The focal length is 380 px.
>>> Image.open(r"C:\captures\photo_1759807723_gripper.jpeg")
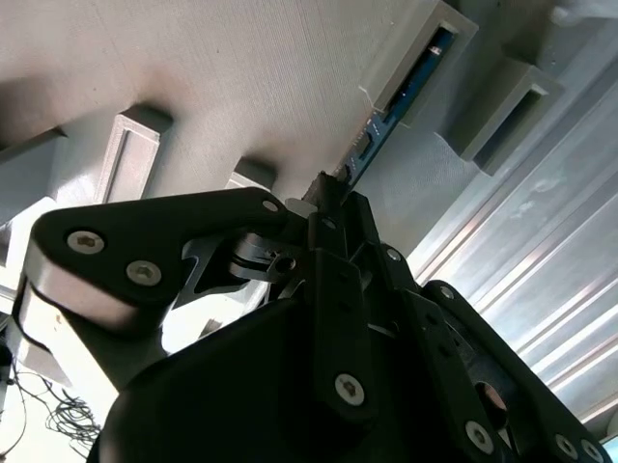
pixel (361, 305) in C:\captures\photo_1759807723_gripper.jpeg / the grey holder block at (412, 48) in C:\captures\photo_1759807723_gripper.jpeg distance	8.1 centimeters
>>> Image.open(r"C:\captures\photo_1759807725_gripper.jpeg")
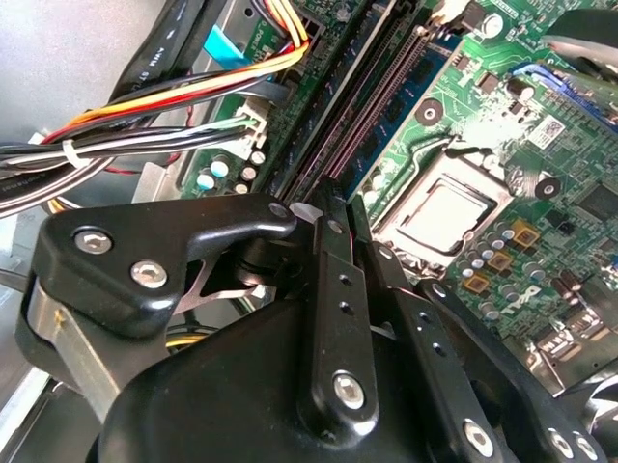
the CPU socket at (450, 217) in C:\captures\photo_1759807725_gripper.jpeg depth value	18.9 centimeters
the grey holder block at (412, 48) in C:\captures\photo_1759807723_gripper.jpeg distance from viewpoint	11.7 centimeters
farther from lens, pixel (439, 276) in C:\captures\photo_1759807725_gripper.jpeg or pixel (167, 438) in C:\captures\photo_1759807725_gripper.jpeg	pixel (439, 276) in C:\captures\photo_1759807725_gripper.jpeg
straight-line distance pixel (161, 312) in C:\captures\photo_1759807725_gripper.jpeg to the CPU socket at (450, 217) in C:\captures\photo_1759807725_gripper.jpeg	15.4 centimeters
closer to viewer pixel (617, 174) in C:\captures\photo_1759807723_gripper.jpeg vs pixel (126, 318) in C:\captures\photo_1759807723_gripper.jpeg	pixel (126, 318) in C:\captures\photo_1759807723_gripper.jpeg
